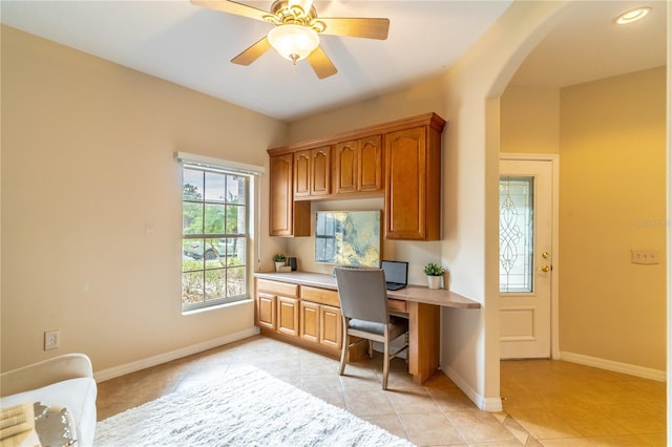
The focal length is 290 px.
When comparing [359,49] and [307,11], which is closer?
[307,11]

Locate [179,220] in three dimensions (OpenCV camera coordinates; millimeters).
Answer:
(-1612, -27, 3027)

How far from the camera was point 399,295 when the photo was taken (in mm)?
2523

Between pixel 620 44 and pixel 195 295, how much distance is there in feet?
14.6

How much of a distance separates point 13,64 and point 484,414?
4197 millimetres

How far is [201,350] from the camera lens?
3.14 meters

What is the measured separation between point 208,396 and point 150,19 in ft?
9.08

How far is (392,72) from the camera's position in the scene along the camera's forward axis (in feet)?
8.98

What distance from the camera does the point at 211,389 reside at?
2346 millimetres

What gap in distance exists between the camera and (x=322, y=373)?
2.68 m

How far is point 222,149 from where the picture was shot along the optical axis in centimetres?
337

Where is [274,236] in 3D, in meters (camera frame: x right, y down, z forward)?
(-0.81, 0.17, 3.88)

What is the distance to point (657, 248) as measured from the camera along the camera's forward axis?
2604 mm

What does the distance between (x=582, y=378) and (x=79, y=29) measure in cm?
494

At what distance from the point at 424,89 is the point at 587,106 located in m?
1.58

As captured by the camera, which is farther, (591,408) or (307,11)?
(591,408)

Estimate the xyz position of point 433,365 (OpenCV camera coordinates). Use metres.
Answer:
(0.89, 1.31, 2.71)

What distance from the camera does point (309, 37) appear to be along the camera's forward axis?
5.20 ft

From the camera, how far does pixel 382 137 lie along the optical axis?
2877mm

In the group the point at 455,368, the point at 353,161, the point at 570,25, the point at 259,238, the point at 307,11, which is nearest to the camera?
the point at 307,11

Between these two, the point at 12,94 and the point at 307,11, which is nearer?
the point at 307,11

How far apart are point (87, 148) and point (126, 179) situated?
36 centimetres

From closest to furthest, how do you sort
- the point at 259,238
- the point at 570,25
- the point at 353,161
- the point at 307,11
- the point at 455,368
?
the point at 307,11
the point at 570,25
the point at 455,368
the point at 353,161
the point at 259,238
